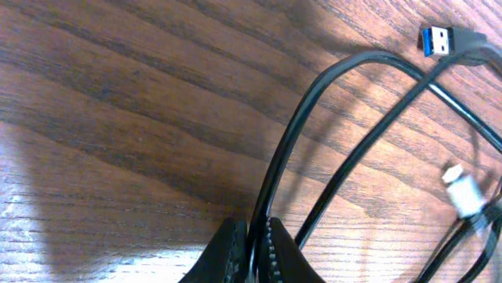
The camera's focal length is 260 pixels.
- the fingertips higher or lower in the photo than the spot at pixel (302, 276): higher
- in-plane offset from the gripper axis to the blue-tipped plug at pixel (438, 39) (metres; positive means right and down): +0.09, -0.06
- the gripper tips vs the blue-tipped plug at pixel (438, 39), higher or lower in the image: lower
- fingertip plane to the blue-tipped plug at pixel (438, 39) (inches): 2
